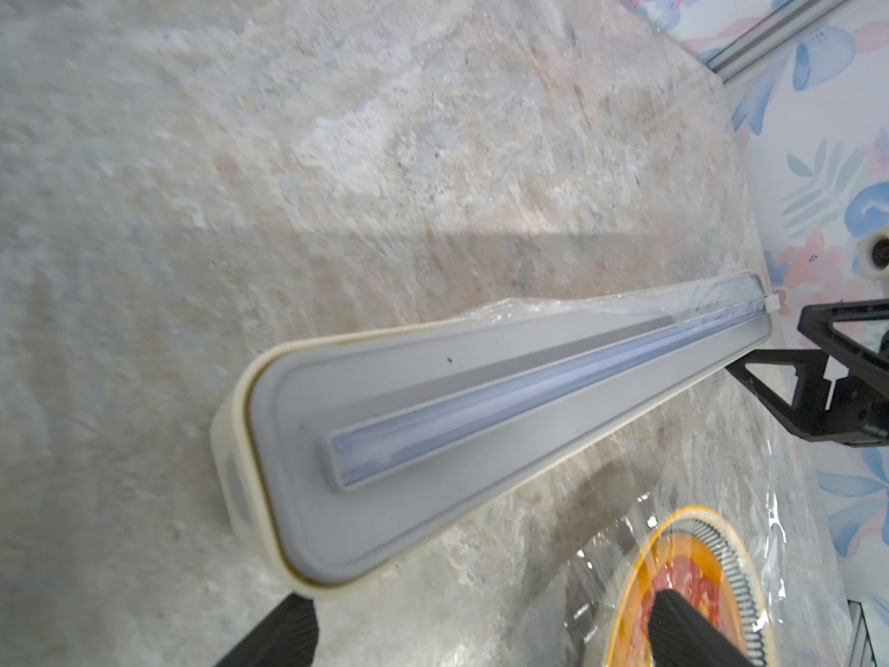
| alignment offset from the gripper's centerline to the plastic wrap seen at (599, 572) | Right: 6.4cm, down: 11.1cm. |
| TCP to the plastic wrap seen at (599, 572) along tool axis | 9.7cm. |
